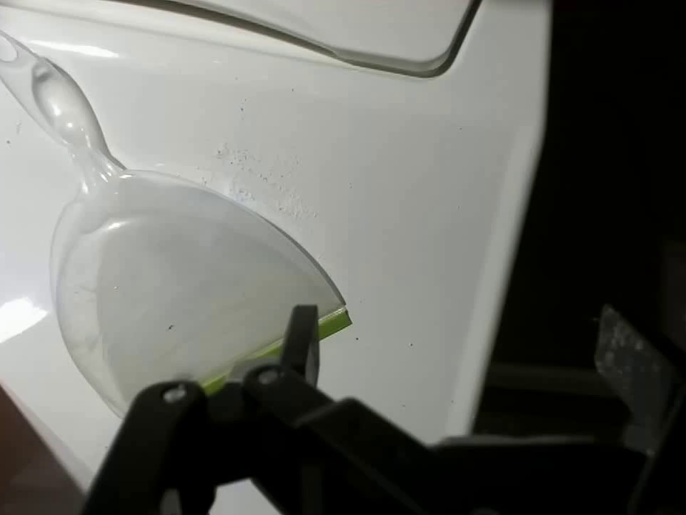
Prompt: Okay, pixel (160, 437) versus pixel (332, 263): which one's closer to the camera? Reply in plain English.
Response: From the camera's viewpoint, the closer of pixel (160, 437) and pixel (332, 263) is pixel (160, 437).

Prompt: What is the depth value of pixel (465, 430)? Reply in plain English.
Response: The depth of pixel (465, 430) is 45.1 cm.

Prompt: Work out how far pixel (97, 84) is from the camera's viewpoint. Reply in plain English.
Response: Pixel (97, 84) appears at a camera distance of 39.2 cm.

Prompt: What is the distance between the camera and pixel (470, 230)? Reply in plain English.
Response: The estimated depth of pixel (470, 230) from the camera is 40.9 cm.

